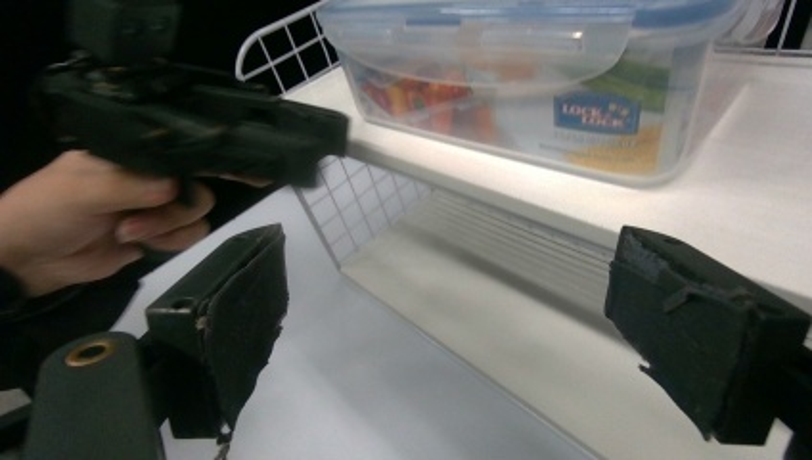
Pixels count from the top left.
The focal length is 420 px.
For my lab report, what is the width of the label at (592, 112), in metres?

That'd be about 0.013 metres.

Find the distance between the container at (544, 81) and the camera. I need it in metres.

Estimated at 0.147 metres.

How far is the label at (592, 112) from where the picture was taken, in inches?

That's 5.7 inches.

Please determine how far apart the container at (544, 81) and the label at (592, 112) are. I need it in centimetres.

Roughly 2.0 centimetres.

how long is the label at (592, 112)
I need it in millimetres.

I make the label at (592, 112) about 28 millimetres.

